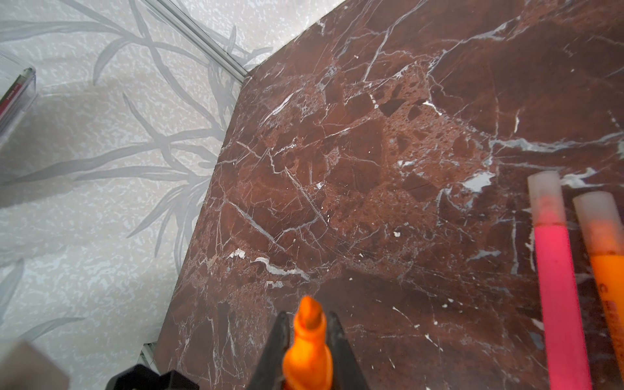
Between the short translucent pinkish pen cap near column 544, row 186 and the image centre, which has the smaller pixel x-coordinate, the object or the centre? the centre
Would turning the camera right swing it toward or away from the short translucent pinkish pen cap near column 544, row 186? toward
